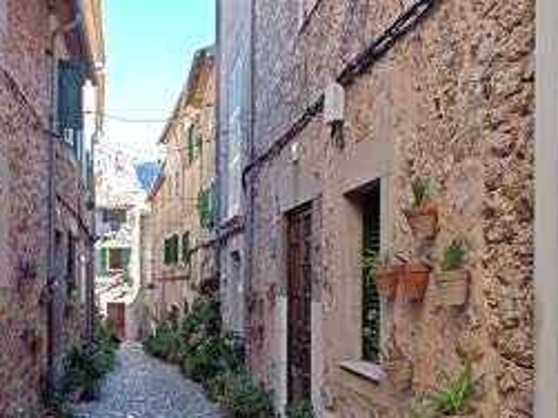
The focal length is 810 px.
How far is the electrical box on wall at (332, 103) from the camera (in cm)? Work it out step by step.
Edges: (333, 80), (333, 125)
True span ≈ 32.5 cm
Apparent span = 125 − 80 = 45 px
Depth = focal length × true span ÷ apparent span = 810 × 32.5 ÷ 45 = 585.0 cm
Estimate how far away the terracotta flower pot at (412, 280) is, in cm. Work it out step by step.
Edges: (414, 263), (414, 302)
True span ≈ 19.1 cm
Apparent span = 302 − 263 = 39 px
Depth = focal length × true span ÷ apparent span = 810 × 19.1 ÷ 39 = 396.7 cm
